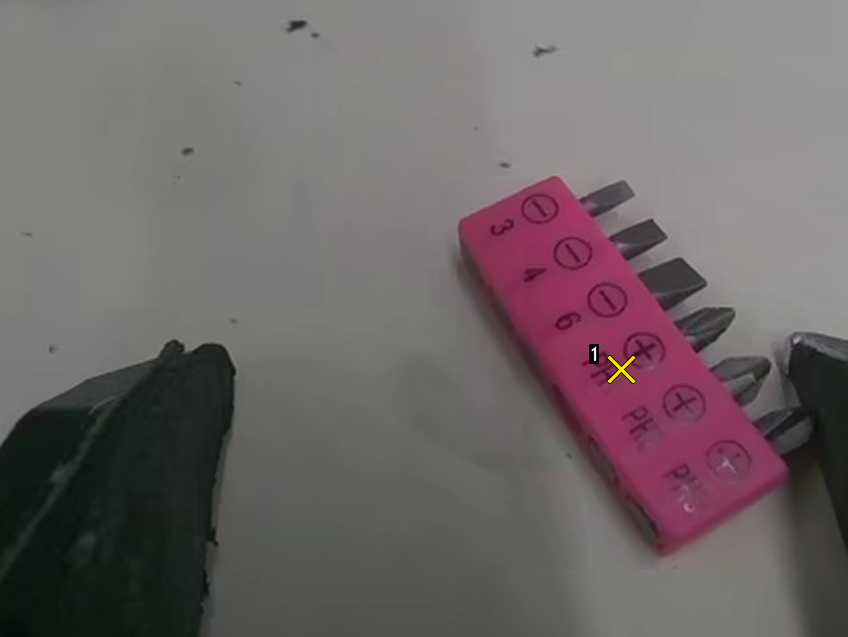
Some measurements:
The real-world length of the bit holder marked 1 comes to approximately 46 millimetres.
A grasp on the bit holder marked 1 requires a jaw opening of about 17 millimetres.
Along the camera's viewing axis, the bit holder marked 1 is 93 millimetres out.
